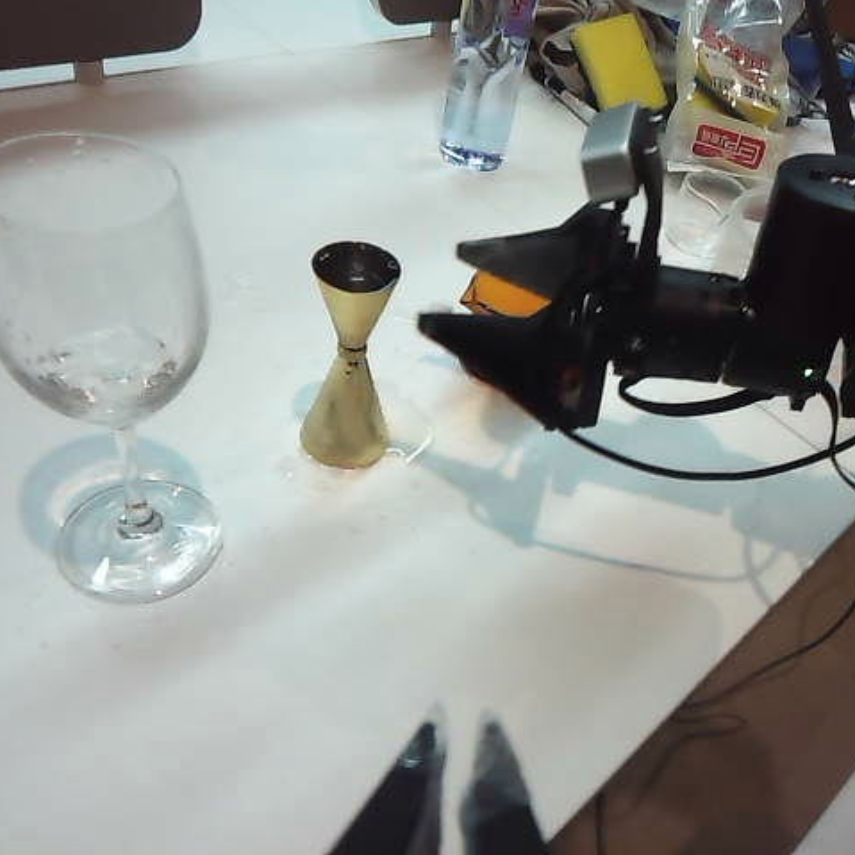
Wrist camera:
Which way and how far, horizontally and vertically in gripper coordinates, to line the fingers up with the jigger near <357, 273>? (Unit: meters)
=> Left 0.084 m and down 0.049 m.
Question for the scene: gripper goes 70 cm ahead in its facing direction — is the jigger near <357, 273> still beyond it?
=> No.
